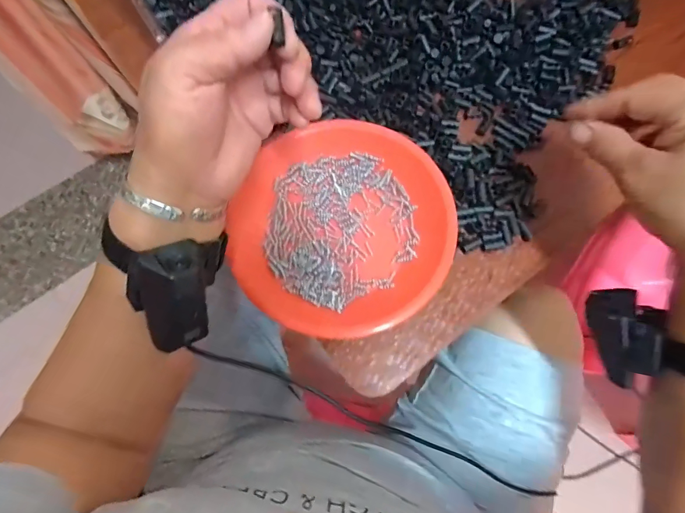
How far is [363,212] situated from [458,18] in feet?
0.735

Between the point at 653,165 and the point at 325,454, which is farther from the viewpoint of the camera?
the point at 325,454

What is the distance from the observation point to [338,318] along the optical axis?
0.317 meters

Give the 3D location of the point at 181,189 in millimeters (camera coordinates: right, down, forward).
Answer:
(-88, -36, 209)

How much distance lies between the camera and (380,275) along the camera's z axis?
340 millimetres

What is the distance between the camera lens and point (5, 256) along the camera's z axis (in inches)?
37.18

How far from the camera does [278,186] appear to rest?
360 mm

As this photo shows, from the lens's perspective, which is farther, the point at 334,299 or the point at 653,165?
the point at 334,299

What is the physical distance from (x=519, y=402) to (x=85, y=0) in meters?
0.632

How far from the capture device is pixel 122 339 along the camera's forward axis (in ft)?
0.825

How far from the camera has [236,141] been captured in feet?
0.765

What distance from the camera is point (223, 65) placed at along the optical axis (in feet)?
0.627

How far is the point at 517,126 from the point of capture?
0.370 m

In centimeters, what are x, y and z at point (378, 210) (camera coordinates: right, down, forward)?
(3.3, -4.3, 35.6)

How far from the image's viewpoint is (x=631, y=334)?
10.03 inches

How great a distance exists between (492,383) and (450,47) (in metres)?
0.333

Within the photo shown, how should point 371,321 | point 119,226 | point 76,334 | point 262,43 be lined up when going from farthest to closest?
1. point 371,321
2. point 76,334
3. point 119,226
4. point 262,43

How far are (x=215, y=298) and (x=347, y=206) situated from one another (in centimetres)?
16.2

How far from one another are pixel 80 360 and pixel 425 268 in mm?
259

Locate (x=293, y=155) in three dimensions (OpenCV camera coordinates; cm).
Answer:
(-4.6, -9.5, 36.0)

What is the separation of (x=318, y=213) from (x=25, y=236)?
97.8cm

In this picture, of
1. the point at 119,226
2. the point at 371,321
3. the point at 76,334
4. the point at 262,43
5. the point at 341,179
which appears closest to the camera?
the point at 262,43
